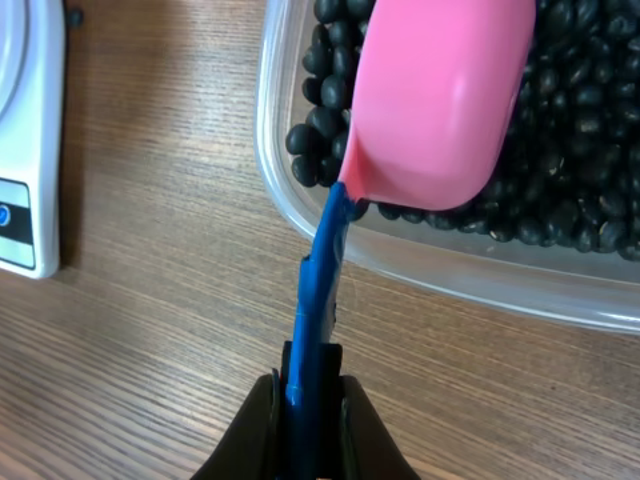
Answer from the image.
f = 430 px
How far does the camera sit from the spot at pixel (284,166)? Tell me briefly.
The spot at pixel (284,166) sits about 13.3 cm away.

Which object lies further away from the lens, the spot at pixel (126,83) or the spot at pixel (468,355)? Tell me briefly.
The farther one is the spot at pixel (126,83).

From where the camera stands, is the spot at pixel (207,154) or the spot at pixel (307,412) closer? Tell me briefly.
The spot at pixel (307,412), by the look of it.

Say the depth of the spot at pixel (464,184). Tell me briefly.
Its depth is about 12.0 cm.

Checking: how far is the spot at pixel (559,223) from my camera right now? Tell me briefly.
It's roughly 13.9 cm from the lens.

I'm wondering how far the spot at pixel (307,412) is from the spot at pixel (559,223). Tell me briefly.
Roughly 10.6 cm.

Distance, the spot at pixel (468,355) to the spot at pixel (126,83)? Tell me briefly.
Around 23.2 cm.

